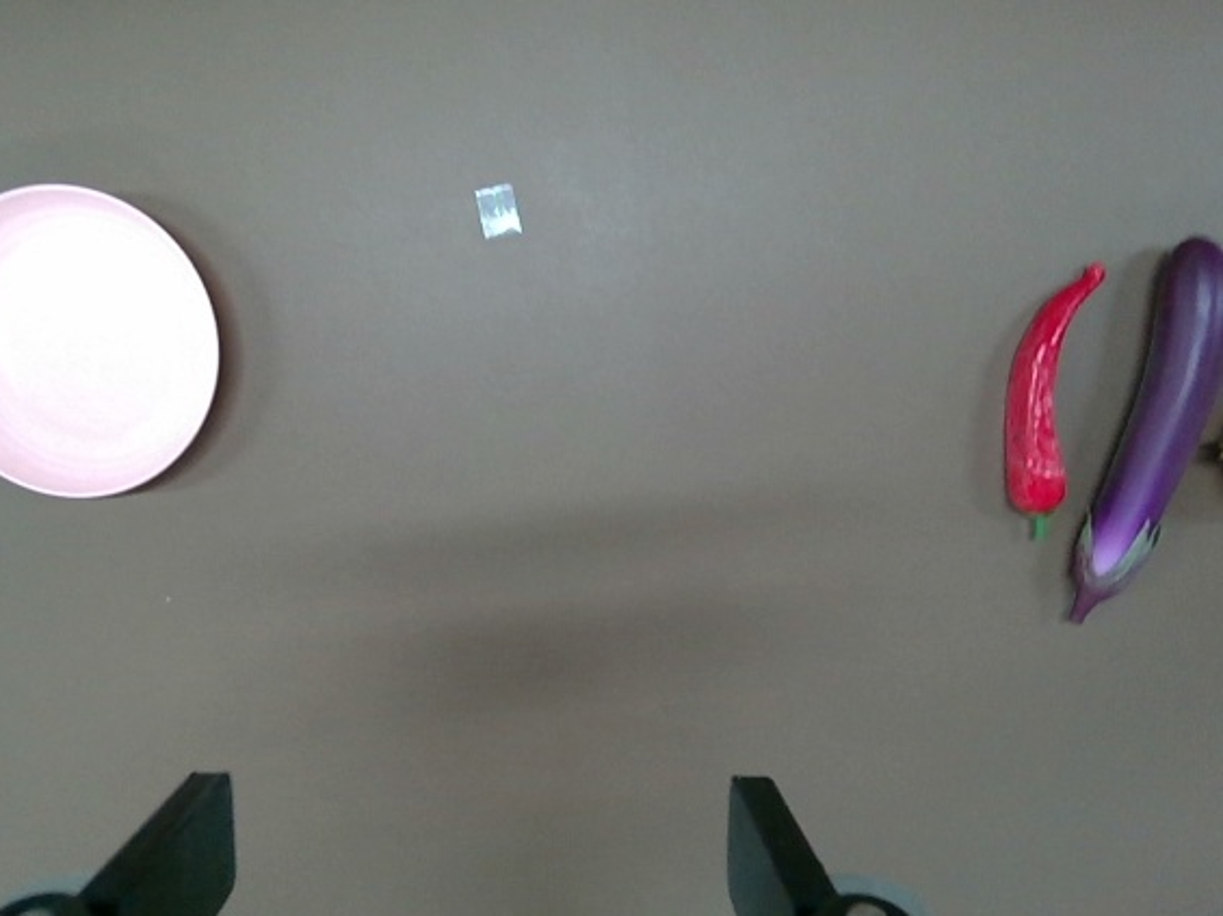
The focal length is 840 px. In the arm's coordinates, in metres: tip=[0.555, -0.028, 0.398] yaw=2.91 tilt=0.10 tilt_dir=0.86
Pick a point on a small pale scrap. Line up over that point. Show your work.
Small pale scrap: at (498, 211)
Where the gripper would land: (549, 464)
Offset right in the picture ≈ -0.029 m
Offset up in the picture ≈ 0.164 m
Picture right, in the arm's axes = (cos(yaw), sin(yaw)) = (cos(2.91), sin(2.91)) = (-0.973, 0.230)
Picture up, in the arm's axes = (-sin(yaw), cos(yaw)) = (-0.230, -0.973)
Move = offset right × picture right + offset up × picture up = -0.029 × (-0.973, 0.230) + 0.164 × (-0.230, -0.973) = (-0.010, -0.166) m
Goal = tip + move = (0.555, -0.028) + (-0.010, -0.166) = (0.545, -0.194) m
Length of the move = √((-0.010)² + (-0.166)²) = 0.166 m
Lined up before moving (within 0.02 m)? 0.166 ≥ 0.02, so no
